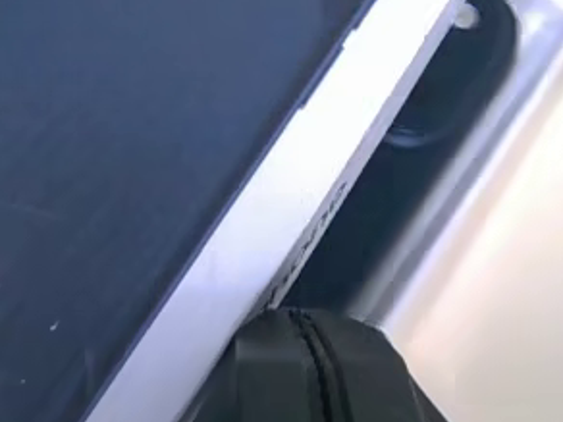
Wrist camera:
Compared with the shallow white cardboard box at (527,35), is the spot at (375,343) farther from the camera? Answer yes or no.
no
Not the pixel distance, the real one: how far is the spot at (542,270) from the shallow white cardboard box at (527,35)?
About 46 millimetres apart.
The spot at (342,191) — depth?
102 millimetres from the camera.
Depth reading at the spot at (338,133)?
Its depth is about 98 millimetres.
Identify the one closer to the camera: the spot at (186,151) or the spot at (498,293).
The spot at (186,151) is closer.
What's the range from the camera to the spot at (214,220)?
Around 91 millimetres.
